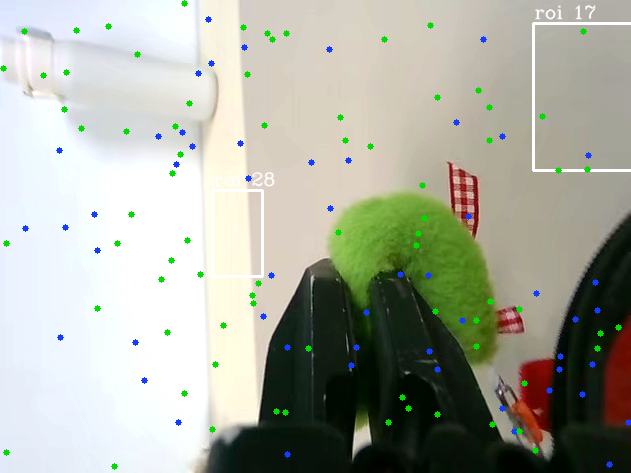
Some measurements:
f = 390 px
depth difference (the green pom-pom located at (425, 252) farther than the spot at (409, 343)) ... 0.025 m
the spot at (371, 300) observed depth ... 0.077 m
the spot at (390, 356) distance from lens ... 0.064 m
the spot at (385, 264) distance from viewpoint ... 0.085 m
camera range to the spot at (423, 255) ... 0.091 m
